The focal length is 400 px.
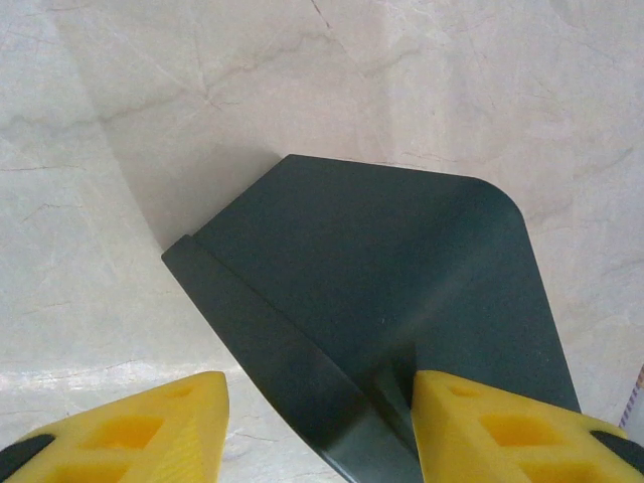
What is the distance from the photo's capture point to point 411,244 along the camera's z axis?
3.98 inches

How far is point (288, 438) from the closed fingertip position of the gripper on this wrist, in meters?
0.179

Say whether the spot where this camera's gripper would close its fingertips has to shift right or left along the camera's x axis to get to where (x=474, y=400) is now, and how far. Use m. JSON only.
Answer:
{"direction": "right", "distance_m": 0.029}

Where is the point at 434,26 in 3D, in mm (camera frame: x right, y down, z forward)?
(66, -122, 221)

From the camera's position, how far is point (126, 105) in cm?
15.7

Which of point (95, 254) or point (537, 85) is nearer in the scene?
point (95, 254)

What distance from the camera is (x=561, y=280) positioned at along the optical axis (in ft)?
1.199

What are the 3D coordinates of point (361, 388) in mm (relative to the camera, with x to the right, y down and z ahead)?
(10, 31, 84)

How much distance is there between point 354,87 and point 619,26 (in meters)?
0.254

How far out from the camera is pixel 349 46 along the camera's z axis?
19.9cm

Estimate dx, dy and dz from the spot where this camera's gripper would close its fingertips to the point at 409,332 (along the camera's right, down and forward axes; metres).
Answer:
(0.020, -0.015, -0.003)

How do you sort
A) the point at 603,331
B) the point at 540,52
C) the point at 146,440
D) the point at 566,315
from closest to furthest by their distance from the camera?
the point at 146,440, the point at 540,52, the point at 566,315, the point at 603,331

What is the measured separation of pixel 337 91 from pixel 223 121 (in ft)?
0.204

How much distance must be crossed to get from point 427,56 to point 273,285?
0.580 feet

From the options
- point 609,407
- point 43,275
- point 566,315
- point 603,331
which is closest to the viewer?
point 43,275

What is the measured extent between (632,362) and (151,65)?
25.33 inches

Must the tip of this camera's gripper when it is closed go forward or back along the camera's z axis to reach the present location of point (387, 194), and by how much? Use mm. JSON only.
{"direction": "forward", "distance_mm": 29}

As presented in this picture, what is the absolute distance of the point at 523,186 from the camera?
29.9cm

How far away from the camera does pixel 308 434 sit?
8.6 centimetres

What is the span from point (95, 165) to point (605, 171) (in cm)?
40.4

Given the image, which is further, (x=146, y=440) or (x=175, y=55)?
(x=175, y=55)

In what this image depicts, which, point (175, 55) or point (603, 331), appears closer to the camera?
point (175, 55)

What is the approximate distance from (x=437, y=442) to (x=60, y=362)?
16.5 cm

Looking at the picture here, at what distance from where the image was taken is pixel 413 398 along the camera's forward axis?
92 mm

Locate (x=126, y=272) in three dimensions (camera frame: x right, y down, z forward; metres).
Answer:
(-0.084, 0.013, 0.174)

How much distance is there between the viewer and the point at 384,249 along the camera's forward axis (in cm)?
10.5

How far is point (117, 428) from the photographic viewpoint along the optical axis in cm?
7.0
